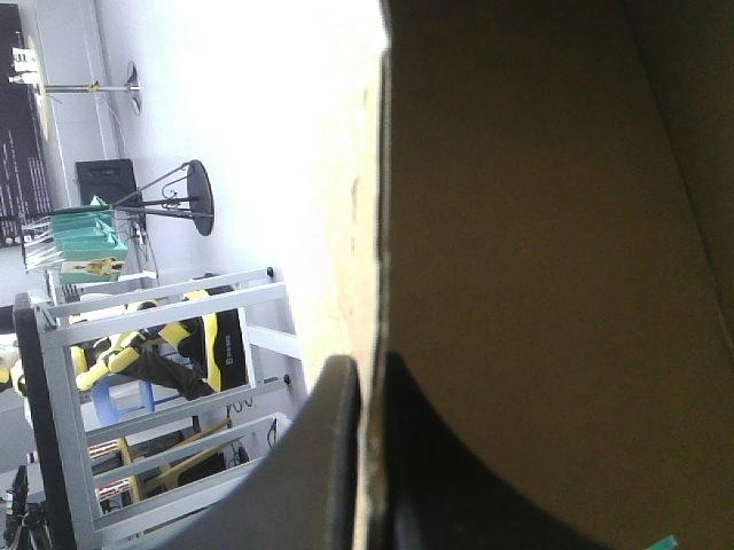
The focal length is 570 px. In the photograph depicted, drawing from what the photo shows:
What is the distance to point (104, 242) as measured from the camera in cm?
382.7

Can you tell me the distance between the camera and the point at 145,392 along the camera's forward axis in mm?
3534

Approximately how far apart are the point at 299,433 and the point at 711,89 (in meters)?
0.201

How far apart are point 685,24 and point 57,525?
6.114ft

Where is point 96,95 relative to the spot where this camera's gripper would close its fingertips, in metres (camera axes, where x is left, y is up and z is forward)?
(2.508, 1.460, 5.292)

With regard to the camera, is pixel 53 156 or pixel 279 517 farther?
pixel 53 156

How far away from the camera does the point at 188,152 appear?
3.912 m

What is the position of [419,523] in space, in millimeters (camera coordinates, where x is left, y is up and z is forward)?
(-6, -30, 63)

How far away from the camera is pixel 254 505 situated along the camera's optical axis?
67 mm

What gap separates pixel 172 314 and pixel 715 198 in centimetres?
188.8

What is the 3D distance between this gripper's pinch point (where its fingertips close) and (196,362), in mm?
3924

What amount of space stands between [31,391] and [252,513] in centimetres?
177.9

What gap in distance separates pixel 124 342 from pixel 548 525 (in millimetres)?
3749

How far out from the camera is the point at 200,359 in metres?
3.816

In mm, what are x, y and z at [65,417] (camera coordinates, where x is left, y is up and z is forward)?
(846, -491, 1637)

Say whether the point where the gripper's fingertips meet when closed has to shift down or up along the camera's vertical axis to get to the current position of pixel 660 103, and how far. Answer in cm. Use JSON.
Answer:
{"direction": "up", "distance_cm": 8.8}

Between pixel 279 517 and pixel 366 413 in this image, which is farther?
pixel 366 413

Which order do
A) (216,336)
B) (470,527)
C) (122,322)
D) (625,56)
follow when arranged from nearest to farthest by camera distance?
(470,527) → (625,56) → (122,322) → (216,336)

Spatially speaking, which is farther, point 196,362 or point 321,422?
point 196,362

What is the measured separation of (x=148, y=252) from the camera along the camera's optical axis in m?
5.260

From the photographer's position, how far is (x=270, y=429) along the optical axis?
2.964 m

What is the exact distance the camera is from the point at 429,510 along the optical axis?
65mm

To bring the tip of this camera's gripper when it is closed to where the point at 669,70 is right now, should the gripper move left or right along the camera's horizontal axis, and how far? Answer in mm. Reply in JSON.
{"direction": "right", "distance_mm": 116}

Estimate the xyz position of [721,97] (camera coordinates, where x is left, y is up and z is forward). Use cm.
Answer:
(-12.8, 5.3, 20.4)

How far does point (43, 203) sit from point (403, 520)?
5657 mm

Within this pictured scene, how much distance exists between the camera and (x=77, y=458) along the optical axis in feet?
5.383

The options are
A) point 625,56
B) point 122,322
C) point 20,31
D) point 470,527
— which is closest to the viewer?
point 470,527
